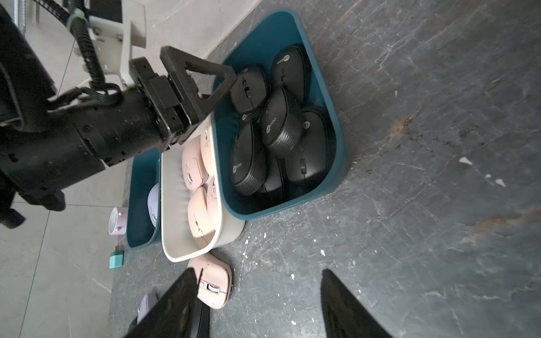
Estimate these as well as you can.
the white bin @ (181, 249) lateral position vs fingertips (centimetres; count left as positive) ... 14.0
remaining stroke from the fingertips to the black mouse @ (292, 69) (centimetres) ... 22.7
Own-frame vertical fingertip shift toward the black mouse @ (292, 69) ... up
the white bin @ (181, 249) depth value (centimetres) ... 33.1
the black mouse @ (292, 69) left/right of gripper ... right
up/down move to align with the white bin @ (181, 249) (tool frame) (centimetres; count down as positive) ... 17.7
